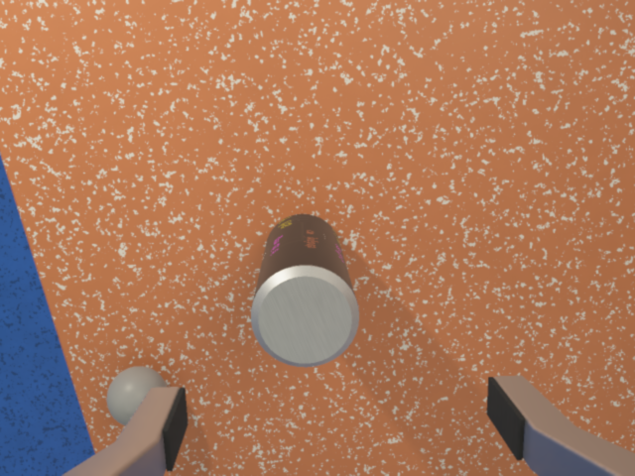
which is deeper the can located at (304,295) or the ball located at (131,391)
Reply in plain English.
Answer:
The ball, it's more distant.
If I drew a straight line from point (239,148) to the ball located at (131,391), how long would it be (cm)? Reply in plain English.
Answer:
Around 18.4 centimetres, point to point.
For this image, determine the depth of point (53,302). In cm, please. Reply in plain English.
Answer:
39.9 centimetres.
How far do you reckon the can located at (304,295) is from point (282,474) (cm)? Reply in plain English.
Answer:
Somewhere around 24.1 centimetres.
